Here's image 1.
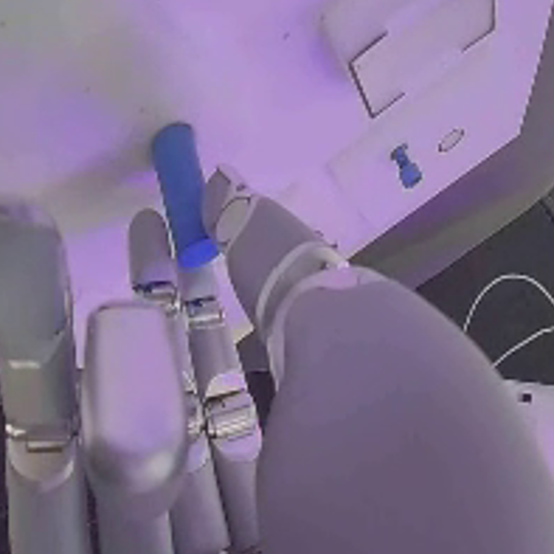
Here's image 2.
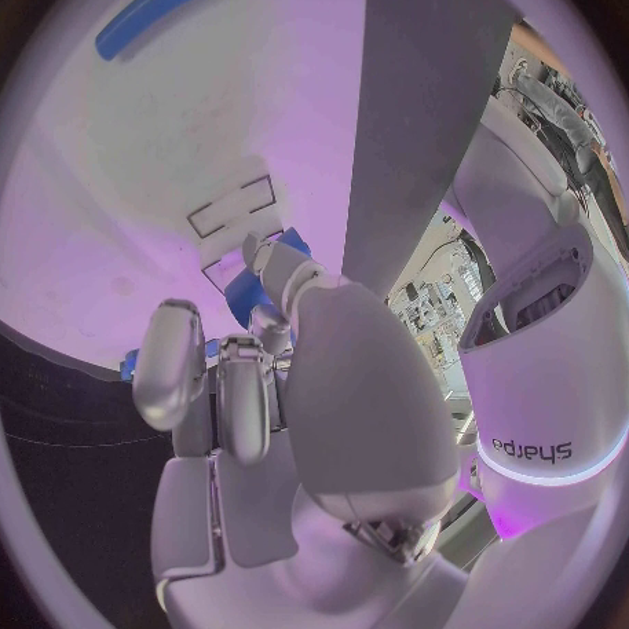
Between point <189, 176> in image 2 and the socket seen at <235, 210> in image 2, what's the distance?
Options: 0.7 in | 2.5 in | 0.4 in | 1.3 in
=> 1.3 in
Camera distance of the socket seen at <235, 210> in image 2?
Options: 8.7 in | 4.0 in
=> 4.0 in
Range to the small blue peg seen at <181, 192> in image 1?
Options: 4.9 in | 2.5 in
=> 4.9 in
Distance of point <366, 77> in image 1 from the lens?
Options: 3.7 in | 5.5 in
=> 5.5 in
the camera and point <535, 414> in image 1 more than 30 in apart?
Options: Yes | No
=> No
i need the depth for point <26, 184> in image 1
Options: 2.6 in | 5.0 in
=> 5.0 in
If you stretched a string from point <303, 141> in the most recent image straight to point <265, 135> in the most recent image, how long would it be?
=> 1.0 in
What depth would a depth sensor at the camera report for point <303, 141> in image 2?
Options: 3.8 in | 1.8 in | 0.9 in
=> 3.8 in
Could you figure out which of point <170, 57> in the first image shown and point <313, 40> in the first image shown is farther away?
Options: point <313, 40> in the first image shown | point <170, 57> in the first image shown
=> point <313, 40> in the first image shown
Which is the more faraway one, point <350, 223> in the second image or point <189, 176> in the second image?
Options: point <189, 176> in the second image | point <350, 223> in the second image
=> point <350, 223> in the second image
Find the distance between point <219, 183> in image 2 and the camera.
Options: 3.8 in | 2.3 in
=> 3.8 in
